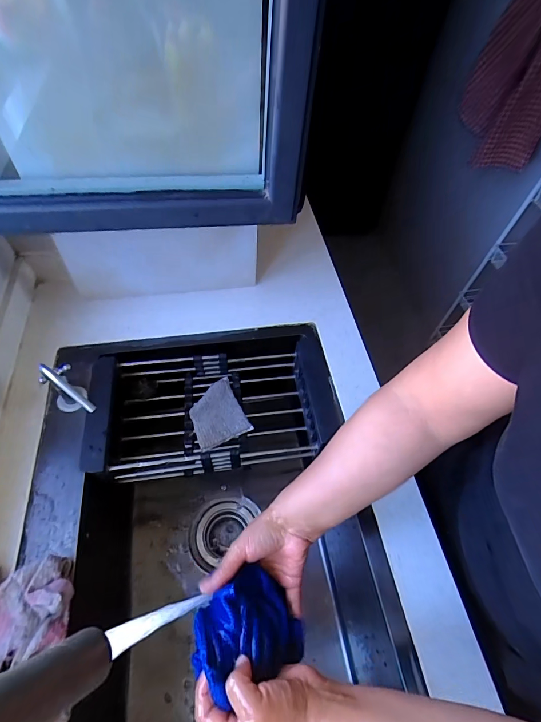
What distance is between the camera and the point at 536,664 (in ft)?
1.044

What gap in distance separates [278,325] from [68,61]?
0.717m

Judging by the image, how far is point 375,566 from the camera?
458mm

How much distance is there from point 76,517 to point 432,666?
45.6 cm

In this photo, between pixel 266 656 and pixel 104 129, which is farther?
pixel 104 129

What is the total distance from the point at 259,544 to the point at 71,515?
0.256 meters

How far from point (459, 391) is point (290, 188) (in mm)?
355

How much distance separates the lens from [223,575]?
395 millimetres

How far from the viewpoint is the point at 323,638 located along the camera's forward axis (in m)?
0.810

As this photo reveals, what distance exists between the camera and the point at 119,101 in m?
0.861

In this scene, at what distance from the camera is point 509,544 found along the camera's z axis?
1.048 feet

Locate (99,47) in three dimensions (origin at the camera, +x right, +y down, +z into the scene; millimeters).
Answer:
(-339, -620, 719)

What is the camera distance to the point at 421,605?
430 millimetres

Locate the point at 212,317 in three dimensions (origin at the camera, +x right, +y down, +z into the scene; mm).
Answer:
(-108, -82, 677)

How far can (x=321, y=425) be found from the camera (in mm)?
567

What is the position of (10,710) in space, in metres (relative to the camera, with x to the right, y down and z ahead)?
(-0.087, 0.117, 0.121)

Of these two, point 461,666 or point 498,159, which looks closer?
point 461,666

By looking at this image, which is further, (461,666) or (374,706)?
(461,666)

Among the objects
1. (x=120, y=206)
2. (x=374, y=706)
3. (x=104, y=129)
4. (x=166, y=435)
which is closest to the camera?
(x=374, y=706)

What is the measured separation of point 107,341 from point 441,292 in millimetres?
1336

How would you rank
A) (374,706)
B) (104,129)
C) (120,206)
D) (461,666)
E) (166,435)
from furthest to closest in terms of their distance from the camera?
(104,129), (166,435), (120,206), (461,666), (374,706)

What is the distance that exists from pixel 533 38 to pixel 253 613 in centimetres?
124.4

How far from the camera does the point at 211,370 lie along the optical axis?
676 mm
